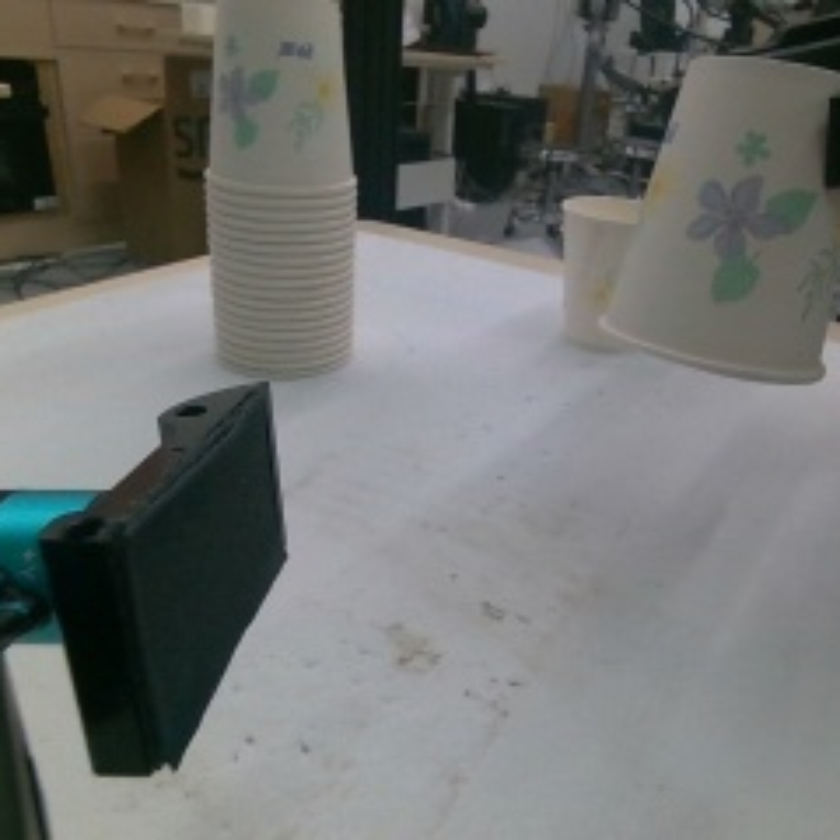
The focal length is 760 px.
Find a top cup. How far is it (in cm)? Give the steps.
Pixel: (281, 124)
Edge pixels: (215, 92), (344, 92)
Span in the image = 344 − 215 = 129 px
True span ≈ 5.7 cm
Distance from the camera = focal length × true span ÷ span in the image = 760 × 5.7 ÷ 129 = 33.6 cm
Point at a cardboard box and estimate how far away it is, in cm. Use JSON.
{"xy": [159, 131], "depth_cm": 239.3}
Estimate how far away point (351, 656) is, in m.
0.221
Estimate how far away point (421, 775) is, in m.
0.187
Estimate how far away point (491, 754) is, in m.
0.195
